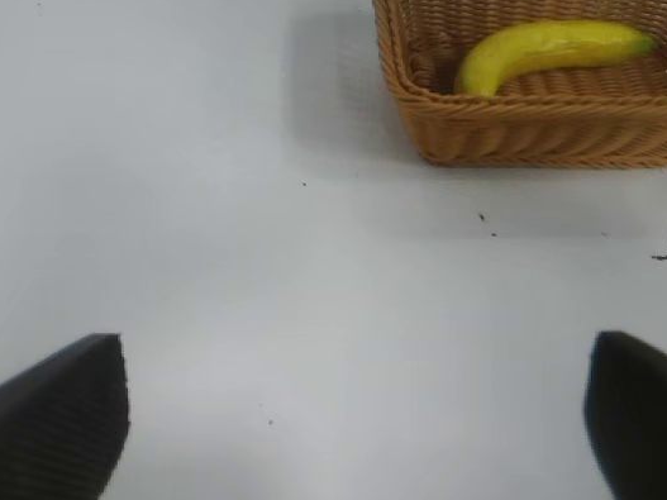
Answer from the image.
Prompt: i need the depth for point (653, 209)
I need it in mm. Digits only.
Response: 383

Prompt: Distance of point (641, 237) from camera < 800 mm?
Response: Yes.

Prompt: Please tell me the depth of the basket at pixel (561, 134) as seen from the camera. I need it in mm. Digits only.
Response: 355

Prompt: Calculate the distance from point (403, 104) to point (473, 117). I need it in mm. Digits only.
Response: 37

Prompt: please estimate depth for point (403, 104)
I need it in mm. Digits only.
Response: 333

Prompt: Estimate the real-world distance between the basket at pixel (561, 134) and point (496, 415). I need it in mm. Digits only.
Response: 157

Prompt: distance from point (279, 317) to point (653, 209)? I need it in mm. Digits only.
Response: 231

